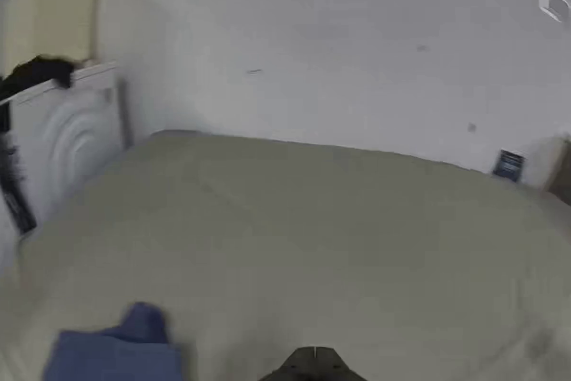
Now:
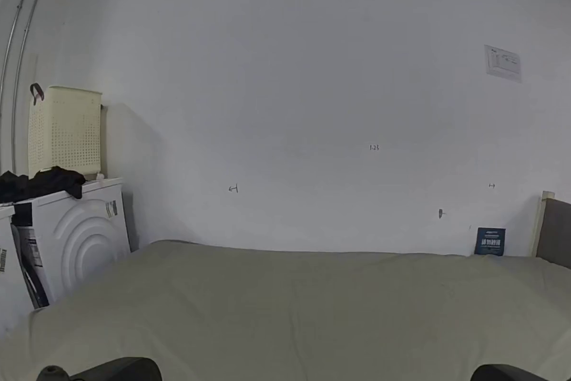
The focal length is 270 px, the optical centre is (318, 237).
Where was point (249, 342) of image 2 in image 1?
[314, 245]
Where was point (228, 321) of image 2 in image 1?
[279, 219]
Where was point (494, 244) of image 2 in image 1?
[512, 169]
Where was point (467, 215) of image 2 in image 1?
[493, 137]
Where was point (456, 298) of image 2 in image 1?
[493, 216]
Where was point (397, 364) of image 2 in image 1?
[464, 274]
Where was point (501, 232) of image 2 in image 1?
[521, 159]
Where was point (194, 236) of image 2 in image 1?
[202, 125]
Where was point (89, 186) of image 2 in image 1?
[79, 73]
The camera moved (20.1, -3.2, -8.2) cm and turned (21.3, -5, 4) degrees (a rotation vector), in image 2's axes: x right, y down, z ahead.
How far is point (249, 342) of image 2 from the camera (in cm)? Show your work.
In image 1: (314, 245)
Lens distortion: too large to triangulate
Estimated depth ~ 57.5 cm
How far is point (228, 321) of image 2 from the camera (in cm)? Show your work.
In image 1: (279, 219)
Lens distortion: too large to triangulate
Estimated depth ~ 64.8 cm
